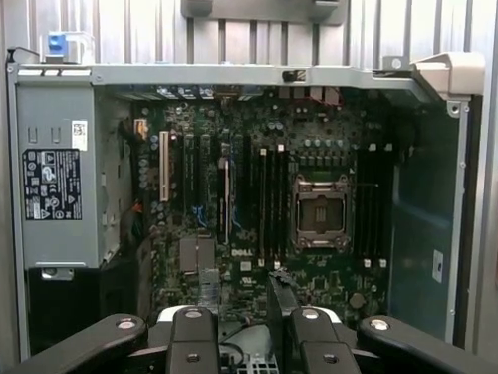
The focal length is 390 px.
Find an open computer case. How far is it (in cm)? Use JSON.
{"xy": [56, 166], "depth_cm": 34.2}
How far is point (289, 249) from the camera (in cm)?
50.3
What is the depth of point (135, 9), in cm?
49.2
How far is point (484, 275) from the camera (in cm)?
53.6
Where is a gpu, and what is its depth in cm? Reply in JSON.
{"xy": [251, 371], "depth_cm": 50.8}
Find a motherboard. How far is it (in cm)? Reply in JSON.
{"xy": [236, 206], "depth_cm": 49.7}
